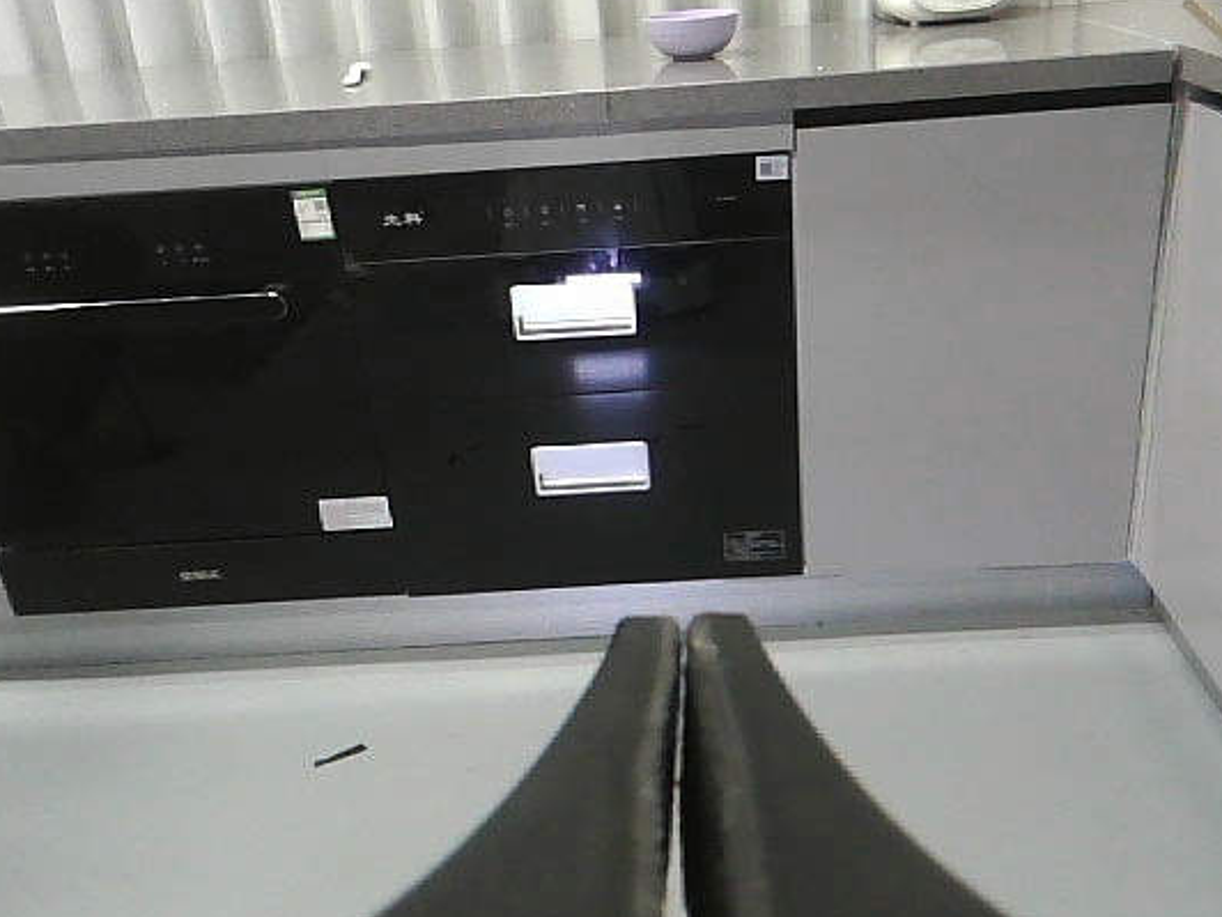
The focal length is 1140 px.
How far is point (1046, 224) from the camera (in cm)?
144.5
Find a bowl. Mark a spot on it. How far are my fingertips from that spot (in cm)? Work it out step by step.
Where the fingertips would meet: pixel (686, 697), depth ≈ 12.0 cm
Bowl: pixel (683, 35), depth ≈ 153.5 cm
Forward = object depth − fingertip depth = 153.5 − 12.0 = 141.5 cm
Right of the fingertips ≈ -0.4 cm
Down from the fingertips ≈ -53.6 cm
Distance = √(forward² + right² + down²) = √(141.5² + (-0.4)² + (-53.6)²) = 151.3 cm
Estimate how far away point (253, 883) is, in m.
1.342
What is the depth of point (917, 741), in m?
1.479
